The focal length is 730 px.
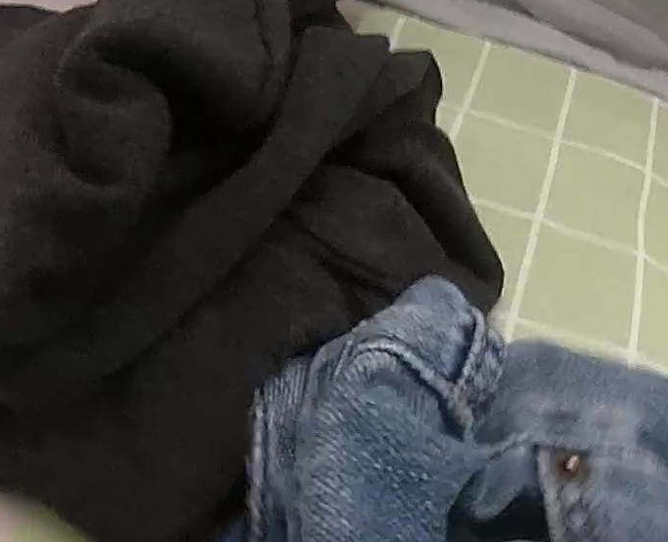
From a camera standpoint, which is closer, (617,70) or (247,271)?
(247,271)

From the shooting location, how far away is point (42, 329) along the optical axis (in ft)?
0.39

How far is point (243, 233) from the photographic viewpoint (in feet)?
0.47

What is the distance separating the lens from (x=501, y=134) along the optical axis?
0.860 ft

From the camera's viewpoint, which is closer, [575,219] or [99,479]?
[99,479]

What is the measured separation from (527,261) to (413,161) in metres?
0.07

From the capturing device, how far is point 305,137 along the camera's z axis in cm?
15.0

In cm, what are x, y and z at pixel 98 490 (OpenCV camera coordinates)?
(-4.6, 4.3, 13.2)

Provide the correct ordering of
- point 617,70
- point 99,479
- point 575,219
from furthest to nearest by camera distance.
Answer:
point 617,70, point 575,219, point 99,479

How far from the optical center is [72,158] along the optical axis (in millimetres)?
116

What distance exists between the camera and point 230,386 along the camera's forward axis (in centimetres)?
14.0

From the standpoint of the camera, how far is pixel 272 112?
0.468 feet

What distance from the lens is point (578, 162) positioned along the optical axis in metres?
0.26

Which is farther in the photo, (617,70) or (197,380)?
(617,70)

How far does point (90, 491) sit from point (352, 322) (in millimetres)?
66

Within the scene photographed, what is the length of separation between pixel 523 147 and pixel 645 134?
0.06 meters

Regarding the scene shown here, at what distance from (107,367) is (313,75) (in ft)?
0.25

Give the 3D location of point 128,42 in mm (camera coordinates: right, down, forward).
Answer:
(-36, -42, 121)

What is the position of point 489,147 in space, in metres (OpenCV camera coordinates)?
(0.056, -0.045, 0.257)

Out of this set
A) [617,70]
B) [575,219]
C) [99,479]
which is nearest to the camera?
[99,479]

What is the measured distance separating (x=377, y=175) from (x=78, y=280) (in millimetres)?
80

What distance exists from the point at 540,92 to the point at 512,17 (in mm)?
59

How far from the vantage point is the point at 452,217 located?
0.600ft
